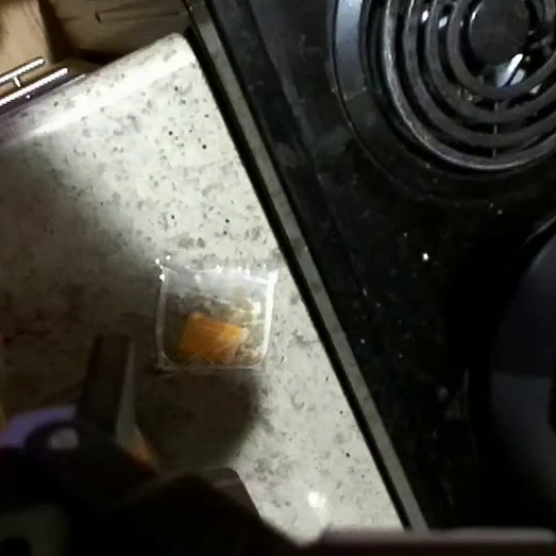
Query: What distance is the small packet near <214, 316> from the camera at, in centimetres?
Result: Close to 47.4 cm.
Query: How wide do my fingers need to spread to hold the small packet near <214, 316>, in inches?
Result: The small packet near <214, 316>: about 2.8 in.
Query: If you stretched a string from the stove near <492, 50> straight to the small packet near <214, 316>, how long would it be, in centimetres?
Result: About 21.5 cm, straight-line.
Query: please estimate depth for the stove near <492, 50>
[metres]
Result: That's 0.420 m.
